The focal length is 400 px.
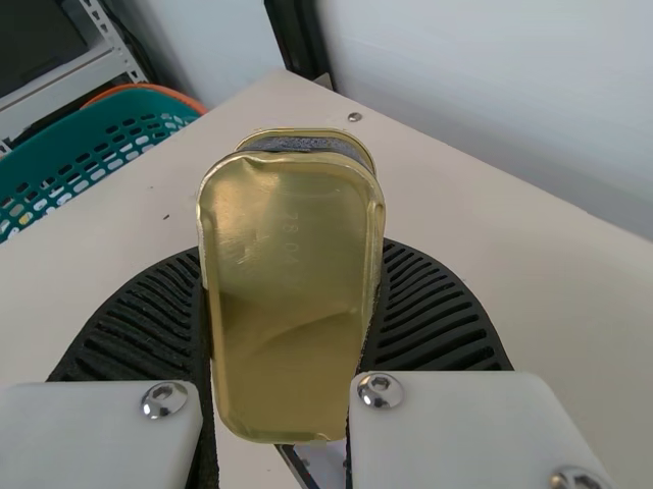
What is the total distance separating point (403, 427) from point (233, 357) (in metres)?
0.06

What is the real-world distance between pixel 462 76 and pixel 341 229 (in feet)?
1.02

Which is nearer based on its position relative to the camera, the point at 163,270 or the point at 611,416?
the point at 163,270

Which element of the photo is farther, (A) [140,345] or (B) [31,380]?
(B) [31,380]

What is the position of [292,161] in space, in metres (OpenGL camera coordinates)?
(-0.008, 0.019, -0.091)

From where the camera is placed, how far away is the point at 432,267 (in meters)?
0.10

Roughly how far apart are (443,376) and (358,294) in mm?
37

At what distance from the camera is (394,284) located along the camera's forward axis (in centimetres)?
9.9

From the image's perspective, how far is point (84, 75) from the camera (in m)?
1.06

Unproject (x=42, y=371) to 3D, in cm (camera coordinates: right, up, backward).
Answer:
(-22.3, -10.0, -31.0)

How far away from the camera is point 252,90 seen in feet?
1.63

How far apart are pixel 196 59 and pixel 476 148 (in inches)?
27.91

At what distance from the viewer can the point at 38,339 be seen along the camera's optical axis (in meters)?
0.33

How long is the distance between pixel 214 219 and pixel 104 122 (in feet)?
2.39

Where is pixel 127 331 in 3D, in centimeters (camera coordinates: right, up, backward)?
(-4.2, -1.8, -8.3)

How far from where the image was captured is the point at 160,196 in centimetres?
41.0

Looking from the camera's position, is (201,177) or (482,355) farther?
(201,177)

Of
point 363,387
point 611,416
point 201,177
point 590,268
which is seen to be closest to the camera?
point 363,387

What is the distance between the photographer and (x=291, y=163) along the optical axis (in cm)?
9.1

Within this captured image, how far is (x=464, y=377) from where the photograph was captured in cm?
6.6

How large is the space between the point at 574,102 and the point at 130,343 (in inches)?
12.45

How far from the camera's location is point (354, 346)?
10.4cm

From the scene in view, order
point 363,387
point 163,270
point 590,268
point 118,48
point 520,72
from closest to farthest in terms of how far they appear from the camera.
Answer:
1. point 363,387
2. point 163,270
3. point 590,268
4. point 520,72
5. point 118,48
